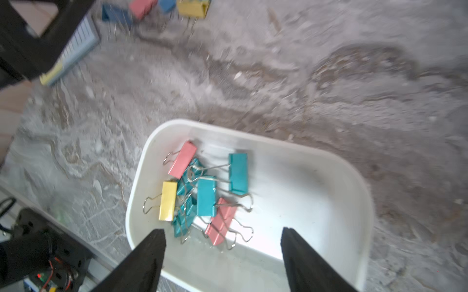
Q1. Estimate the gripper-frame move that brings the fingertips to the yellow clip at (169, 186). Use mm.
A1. 80 millimetres to the left, 66 millimetres down, 120 millimetres forward

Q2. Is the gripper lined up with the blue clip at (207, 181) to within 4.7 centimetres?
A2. no

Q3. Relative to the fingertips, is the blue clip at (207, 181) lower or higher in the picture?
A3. higher

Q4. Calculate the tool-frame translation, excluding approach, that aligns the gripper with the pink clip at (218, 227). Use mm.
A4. 10 millimetres to the left, 102 millimetres down

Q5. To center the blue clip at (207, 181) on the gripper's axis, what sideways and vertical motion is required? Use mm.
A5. 25 millimetres to the left, 55 millimetres down

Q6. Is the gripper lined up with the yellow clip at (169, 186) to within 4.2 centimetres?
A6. no

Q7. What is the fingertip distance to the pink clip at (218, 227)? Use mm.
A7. 133 millimetres

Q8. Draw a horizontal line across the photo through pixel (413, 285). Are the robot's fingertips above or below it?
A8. above

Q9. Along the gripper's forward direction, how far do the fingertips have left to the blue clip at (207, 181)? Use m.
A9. 0.115 metres

